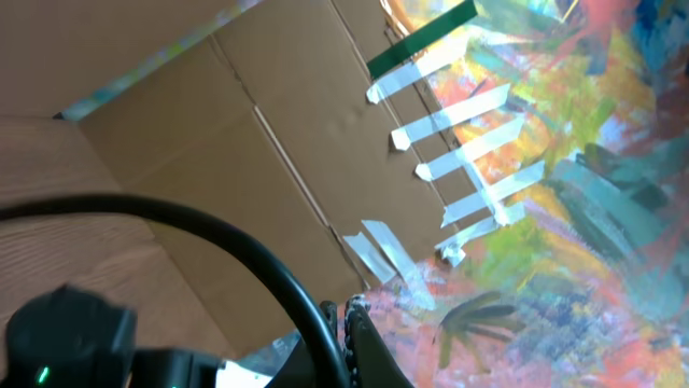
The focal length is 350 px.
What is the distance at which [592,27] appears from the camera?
0.891 meters

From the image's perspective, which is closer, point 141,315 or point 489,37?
point 141,315

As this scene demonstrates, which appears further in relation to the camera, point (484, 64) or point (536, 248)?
point (536, 248)

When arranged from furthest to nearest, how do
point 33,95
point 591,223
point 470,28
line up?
point 591,223 → point 470,28 → point 33,95

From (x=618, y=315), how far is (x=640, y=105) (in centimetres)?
59.6

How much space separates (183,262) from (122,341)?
2.658 ft

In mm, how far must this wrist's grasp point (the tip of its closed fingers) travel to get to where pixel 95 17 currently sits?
789

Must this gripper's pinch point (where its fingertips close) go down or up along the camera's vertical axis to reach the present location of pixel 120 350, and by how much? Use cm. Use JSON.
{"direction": "down", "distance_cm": 7.5}

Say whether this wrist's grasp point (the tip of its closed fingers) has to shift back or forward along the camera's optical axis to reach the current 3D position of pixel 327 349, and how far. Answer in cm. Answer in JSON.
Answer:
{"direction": "back", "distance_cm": 3.0}

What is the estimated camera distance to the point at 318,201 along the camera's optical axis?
95.6 cm

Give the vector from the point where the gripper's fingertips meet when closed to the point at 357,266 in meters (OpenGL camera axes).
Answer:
(0.036, -0.169, -0.891)

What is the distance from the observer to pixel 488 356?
103.8 centimetres

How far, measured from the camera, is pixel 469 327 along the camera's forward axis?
1.023 meters

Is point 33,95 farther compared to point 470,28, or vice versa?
point 470,28

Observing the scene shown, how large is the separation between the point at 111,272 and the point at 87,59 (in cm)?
46.0

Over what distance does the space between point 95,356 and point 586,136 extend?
1106 mm

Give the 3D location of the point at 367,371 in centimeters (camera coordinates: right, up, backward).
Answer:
(0.4, -3.0, -5.9)

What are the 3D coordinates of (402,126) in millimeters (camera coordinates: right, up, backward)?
(149, 179, -925)

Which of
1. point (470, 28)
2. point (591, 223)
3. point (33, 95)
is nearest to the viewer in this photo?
point (33, 95)

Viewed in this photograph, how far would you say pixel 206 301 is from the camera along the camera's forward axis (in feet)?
3.302

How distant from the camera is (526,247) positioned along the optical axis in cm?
98.2

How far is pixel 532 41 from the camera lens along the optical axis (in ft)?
2.941

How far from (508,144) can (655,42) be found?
1.466 feet

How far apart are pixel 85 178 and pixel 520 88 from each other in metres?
1.128

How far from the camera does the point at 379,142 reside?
3.054 ft

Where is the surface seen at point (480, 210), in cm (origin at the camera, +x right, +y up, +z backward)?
(37.2, -4.5, -96.2)

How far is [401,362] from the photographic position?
3.421 ft
